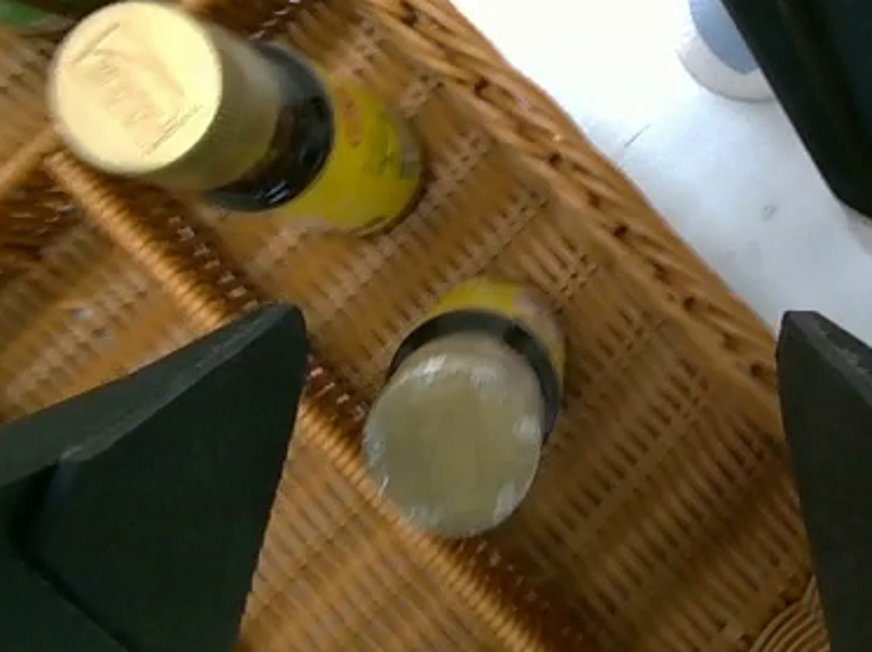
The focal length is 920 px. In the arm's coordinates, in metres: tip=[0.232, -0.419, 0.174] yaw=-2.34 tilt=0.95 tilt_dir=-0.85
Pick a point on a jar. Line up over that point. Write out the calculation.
Jar: pixel (459, 426)
Spot straight below the gripper: (523, 317)
Error right in the image: about -0.012 m
Error up in the image: about -0.015 m
Image right, in the arm's axes = (cos(yaw), sin(yaw)) = (cos(-2.34), sin(-2.34)) = (-0.696, -0.718)
Image up, in the arm's axes = (-sin(yaw), cos(yaw)) = (0.718, -0.696)
Move = error right * image right + error up * image up = -0.012 * (-0.696, -0.718) + (-0.015) * (0.718, -0.696) = (-0.002, 0.019) m
New position = tip + move = (0.232, -0.419) + (-0.002, 0.019) = (0.230, -0.400) m
Distance to move = sqrt((-0.002)^2 + 0.019^2) = 0.019 m
Lined up before moving (within 0.02 m)? 0.019 < 0.02, so yes
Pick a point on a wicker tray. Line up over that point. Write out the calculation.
Wicker tray: pixel (630, 632)
Spot straight below the gripper: (523, 317)
Error right in the image: about 0.041 m
Error up in the image: about -0.106 m
Image right, in the arm's axes = (cos(yaw), sin(yaw)) = (cos(-2.34), sin(-2.34)) = (-0.696, -0.718)
Image up, in the arm's axes = (-sin(yaw), cos(yaw)) = (0.718, -0.696)
Move = error right * image right + error up * image up = 0.041 * (-0.696, -0.718) + (-0.106) * (0.718, -0.696) = (-0.105, 0.044) m
New position = tip + move = (0.232, -0.419) + (-0.105, 0.044) = (0.127, -0.375) m
Distance to move = sqrt((-0.105)^2 + 0.044^2) = 0.114 m
Lined up before moving (within 0.02 m)? 0.114 >= 0.02, so no
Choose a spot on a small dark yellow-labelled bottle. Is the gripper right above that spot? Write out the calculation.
Small dark yellow-labelled bottle: pixel (162, 99)
Spot straight below the gripper: (523, 317)
Error right in the image: about -0.059 m
Error up in the image: about 0.036 m
Image right, in the arm's axes = (cos(yaw), sin(yaw)) = (cos(-2.34), sin(-2.34)) = (-0.696, -0.718)
Image up, in the arm's axes = (-sin(yaw), cos(yaw)) = (0.718, -0.696)
Move = error right * image right + error up * image up = -0.059 * (-0.696, -0.718) + 0.036 * (0.718, -0.696) = (0.067, 0.017) m
New position = tip + move = (0.232, -0.419) + (0.067, 0.017) = (0.299, -0.402) m
Distance to move = sqrt(0.067^2 + 0.017^2) = 0.069 m
Lined up (within 0.02 m)? 0.069 >= 0.02, so no
